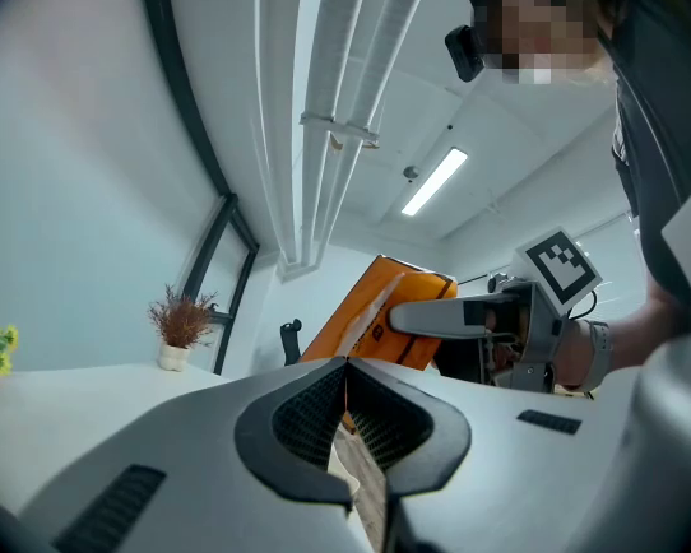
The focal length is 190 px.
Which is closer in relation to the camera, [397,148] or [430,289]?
[430,289]

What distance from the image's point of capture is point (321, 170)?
4.008ft

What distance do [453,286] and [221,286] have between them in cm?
189.9

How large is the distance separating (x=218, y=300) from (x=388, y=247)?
9.853 feet

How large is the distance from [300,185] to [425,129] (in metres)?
1.688

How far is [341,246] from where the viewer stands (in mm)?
3463

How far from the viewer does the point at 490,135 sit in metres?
1.739

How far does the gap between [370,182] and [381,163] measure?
16.82 inches

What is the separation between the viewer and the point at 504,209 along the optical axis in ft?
8.627

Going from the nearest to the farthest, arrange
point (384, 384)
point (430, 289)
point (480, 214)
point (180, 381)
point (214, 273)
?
point (384, 384), point (430, 289), point (180, 381), point (214, 273), point (480, 214)

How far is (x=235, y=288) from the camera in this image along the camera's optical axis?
192.1 cm

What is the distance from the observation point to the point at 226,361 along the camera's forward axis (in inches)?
68.94

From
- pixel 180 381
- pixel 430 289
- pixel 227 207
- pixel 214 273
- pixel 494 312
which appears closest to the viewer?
pixel 494 312

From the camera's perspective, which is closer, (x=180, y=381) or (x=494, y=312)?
(x=494, y=312)

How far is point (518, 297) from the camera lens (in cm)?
12.3

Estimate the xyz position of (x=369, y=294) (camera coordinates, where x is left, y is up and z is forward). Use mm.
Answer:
(-23, -18, 184)

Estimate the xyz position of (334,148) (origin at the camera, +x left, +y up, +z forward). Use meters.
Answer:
(0.069, 0.825, 1.088)

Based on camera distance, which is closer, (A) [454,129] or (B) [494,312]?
(B) [494,312]

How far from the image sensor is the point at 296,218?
77.16 inches

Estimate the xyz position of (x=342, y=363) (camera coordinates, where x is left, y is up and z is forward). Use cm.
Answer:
(0.2, -4.9, 10.3)

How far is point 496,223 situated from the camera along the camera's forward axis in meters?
2.797

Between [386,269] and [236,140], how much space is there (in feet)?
3.694

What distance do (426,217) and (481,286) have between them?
5.515 ft
